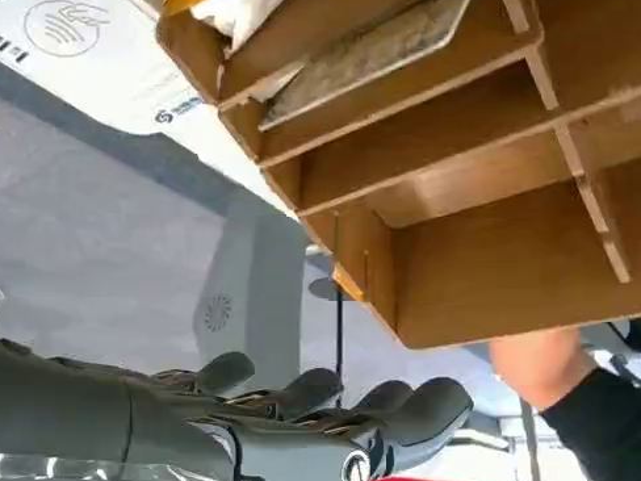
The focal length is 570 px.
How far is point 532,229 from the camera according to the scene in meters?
0.231

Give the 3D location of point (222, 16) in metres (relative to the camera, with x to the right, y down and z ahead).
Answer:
(-0.031, -0.070, 0.181)

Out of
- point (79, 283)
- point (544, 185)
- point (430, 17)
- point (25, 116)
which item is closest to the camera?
point (430, 17)

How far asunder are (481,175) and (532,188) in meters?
0.022

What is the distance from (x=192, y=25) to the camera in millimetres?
186

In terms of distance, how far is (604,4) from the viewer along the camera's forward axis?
16.9 cm

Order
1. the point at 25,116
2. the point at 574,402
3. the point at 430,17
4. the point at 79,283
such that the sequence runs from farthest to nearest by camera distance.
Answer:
the point at 79,283 > the point at 25,116 > the point at 574,402 > the point at 430,17

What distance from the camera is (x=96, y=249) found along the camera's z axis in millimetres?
2324

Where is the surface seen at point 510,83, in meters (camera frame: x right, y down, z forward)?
(0.058, -0.048, 0.179)

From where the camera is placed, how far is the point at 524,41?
152 millimetres

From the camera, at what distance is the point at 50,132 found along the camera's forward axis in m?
1.640

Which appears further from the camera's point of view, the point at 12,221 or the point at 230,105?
the point at 12,221

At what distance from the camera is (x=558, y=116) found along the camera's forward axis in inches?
6.45

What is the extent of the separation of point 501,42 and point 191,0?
9.2 centimetres

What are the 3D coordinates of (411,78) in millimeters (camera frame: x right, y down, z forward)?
(27, -48, 172)

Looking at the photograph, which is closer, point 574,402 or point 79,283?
point 574,402

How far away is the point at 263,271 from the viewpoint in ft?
4.716

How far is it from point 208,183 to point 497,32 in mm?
1766

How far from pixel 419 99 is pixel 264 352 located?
4.066 feet

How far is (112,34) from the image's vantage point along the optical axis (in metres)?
0.233

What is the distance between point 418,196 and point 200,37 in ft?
0.373

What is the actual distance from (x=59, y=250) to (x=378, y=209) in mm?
2352
